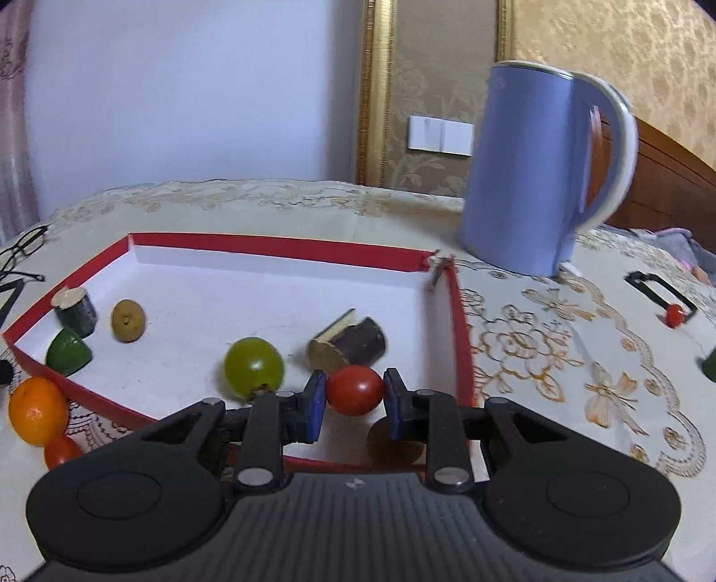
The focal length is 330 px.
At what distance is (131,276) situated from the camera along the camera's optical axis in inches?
11.05

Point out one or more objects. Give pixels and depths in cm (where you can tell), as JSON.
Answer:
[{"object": "blue kettle", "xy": [537, 170], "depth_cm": 27.8}, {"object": "small tomato", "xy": [62, 450]}, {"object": "upright dark cylinder", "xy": [75, 306], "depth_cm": 18.6}, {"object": "brown round fruit", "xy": [127, 320], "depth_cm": 19.1}, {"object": "green tomato", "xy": [253, 368], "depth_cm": 16.0}, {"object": "red tray", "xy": [277, 246], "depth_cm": 27.8}]

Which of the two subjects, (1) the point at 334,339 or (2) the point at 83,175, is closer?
(1) the point at 334,339

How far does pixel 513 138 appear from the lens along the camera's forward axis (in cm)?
27.9

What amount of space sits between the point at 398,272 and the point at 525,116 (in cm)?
20.5

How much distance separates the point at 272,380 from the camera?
164mm

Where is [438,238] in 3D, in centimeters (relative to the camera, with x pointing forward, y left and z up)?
(39.4, -10.4, 7.3)

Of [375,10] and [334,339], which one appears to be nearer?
[334,339]

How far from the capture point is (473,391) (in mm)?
144

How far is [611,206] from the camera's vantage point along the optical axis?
0.243 metres

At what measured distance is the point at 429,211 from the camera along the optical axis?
477 mm

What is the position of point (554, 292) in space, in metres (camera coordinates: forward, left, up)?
(0.296, -0.204, 0.006)

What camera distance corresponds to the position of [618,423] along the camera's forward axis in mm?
155

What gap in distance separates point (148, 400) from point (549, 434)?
0.638ft

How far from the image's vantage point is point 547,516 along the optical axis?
0.040m

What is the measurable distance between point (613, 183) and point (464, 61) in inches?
25.94

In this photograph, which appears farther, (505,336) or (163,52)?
(163,52)

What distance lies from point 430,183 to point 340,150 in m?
0.260
